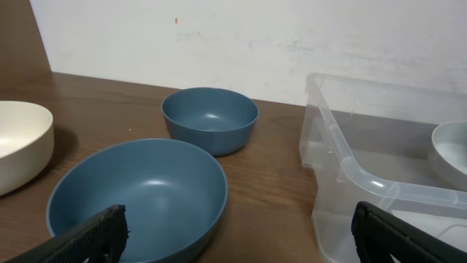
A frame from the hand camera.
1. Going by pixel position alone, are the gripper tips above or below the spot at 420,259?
Above.
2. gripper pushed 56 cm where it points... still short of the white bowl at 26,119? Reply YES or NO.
NO.
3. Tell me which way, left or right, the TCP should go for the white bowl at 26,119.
Left.
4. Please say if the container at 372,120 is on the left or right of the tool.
Right.
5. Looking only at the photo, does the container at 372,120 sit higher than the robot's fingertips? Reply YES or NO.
YES.
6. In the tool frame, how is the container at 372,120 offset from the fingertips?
24.2 cm right / 9.3 cm down / 31.2 cm forward.
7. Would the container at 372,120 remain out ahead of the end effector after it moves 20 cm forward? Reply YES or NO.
YES.
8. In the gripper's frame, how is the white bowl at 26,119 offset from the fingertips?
31.1 cm left / 6.5 cm down / 25.1 cm forward.
